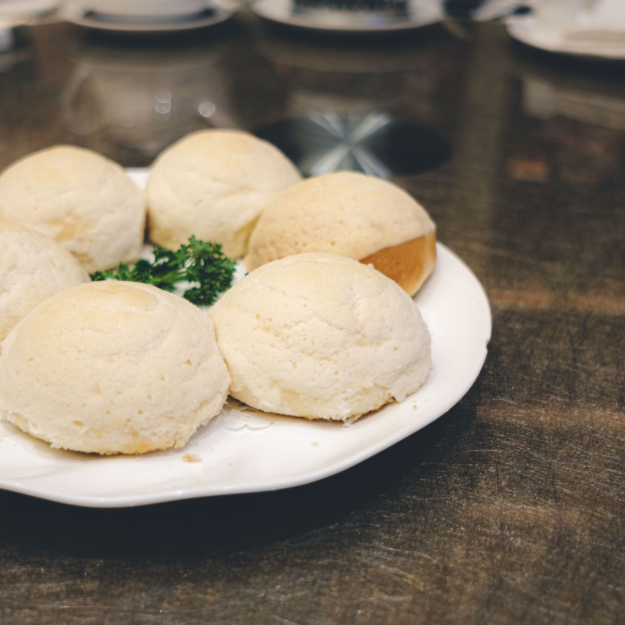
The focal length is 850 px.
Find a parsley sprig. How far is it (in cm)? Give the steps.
Position in the image: (180, 270)
Opposite edges: (91, 274), (233, 270)
Apparent size = √((233 − 91)² + (274 − 270)²) = 142 px
Actual size ≈ 6.5 cm
Distance from the camera = focal length × actual size ÷ apparent size = 850 × 6.5 ÷ 142 = 38.9 cm
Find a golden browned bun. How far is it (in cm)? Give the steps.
Position in the image: (348, 226)
Opposite edges: (260, 216), (434, 236)
Apparent size = √((434 − 260)² + (236 − 216)²) = 175 px
Actual size ≈ 7.8 cm
Distance from the camera = focal length × actual size ÷ apparent size = 850 × 7.8 ÷ 175 = 37.9 cm
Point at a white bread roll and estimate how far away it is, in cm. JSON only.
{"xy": [111, 370], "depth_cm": 29.1}
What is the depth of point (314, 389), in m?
0.304
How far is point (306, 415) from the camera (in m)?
0.307
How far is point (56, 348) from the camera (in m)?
0.297
